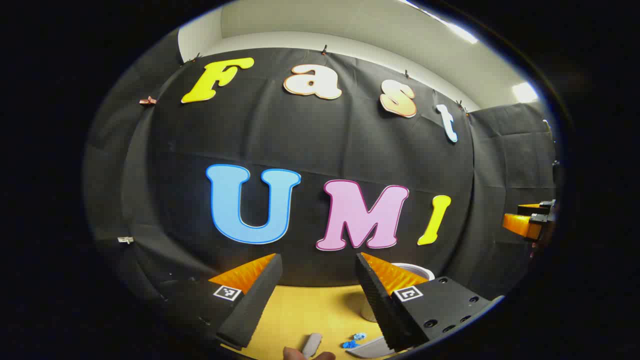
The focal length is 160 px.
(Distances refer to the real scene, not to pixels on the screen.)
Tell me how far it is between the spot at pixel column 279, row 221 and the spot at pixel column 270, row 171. About 18.9 cm.
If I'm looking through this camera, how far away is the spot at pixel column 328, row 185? About 53.0 cm.
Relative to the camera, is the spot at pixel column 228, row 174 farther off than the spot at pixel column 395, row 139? No.
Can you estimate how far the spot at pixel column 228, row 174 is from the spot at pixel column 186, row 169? About 19.9 cm.
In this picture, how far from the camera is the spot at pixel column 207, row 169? About 45.9 cm.
